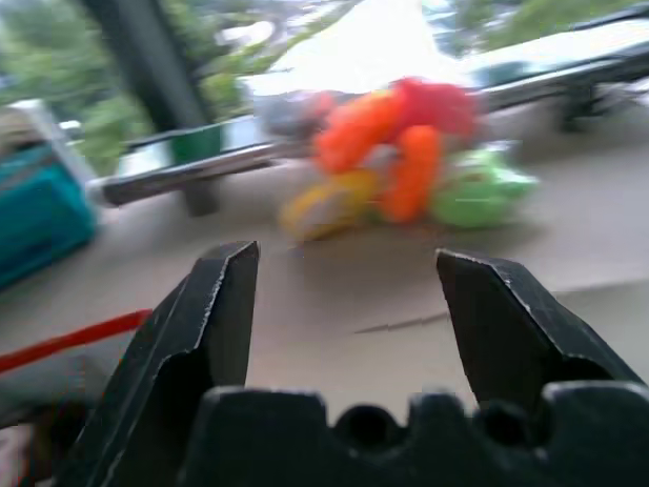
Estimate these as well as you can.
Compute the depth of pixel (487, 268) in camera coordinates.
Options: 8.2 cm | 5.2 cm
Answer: 8.2 cm
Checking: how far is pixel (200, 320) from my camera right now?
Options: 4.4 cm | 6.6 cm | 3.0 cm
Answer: 6.6 cm
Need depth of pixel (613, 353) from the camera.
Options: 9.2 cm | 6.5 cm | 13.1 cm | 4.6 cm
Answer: 6.5 cm
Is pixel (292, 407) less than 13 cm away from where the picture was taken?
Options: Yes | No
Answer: Yes
